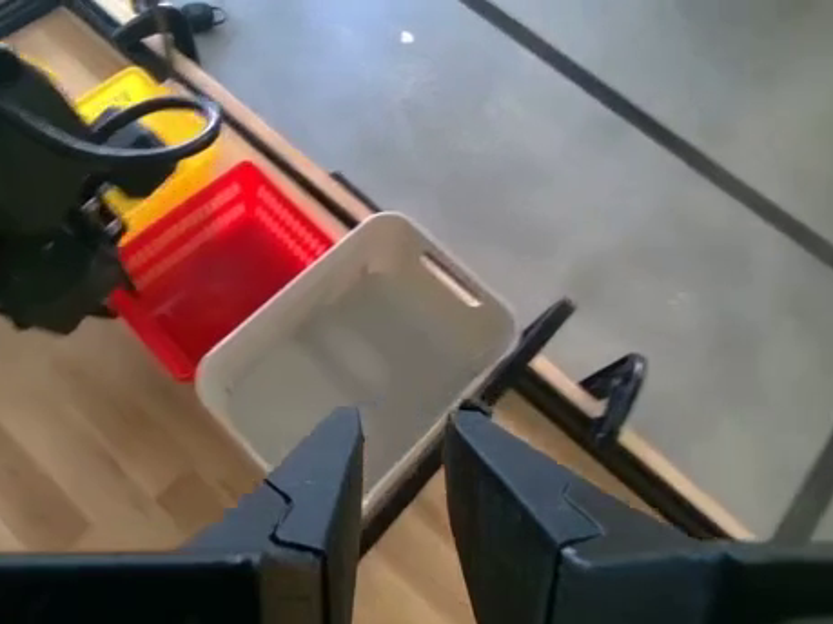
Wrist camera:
For the part of the red basket at pixel (220, 253) to be deleted by the crop, which half of the frame should be trimmed off, right or left?
A: left
B: right
-> A: left
To keep the part of the red basket at pixel (220, 253) in the shot while discarding one half, right or left, which half goes?
A: left
B: right
-> B: right
